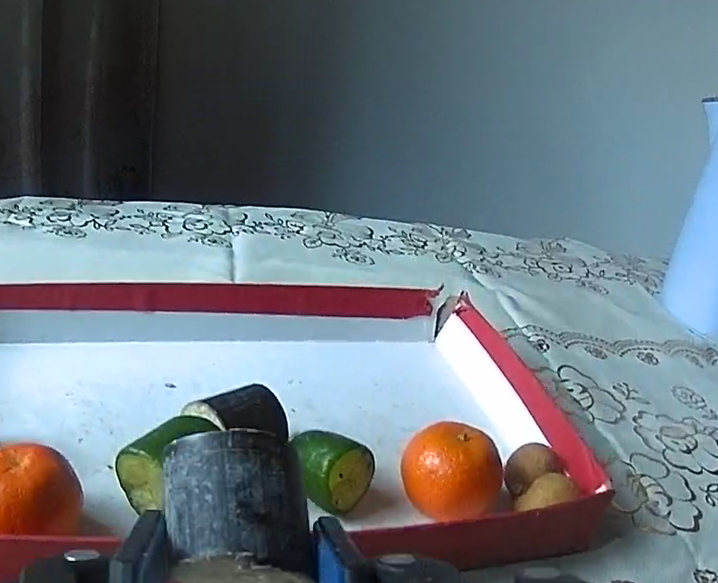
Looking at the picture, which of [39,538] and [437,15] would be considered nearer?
[39,538]

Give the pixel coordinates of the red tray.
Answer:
(405, 539)

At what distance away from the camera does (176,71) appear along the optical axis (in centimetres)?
123.3

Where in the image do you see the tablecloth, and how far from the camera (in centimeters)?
[707, 481], 33.3 centimeters

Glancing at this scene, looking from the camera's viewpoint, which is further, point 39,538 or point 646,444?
point 646,444

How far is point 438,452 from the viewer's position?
25.7cm

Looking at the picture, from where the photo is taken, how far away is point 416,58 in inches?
45.17

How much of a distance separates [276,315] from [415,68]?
89.8cm

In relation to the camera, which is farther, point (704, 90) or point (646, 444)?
point (704, 90)

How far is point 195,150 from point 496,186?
587 millimetres

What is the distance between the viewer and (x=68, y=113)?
1.076 m

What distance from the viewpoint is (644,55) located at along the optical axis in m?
1.012

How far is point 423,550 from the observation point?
0.218m

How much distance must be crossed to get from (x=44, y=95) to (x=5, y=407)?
0.926 metres

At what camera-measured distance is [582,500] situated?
9.61 inches

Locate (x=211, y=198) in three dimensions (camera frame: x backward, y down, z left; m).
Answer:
(-1.307, -0.190, 0.293)

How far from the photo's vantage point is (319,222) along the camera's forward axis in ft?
2.052

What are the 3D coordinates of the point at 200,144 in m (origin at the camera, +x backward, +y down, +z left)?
(-1.274, -0.297, 0.306)

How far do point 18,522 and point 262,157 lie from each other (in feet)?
3.721
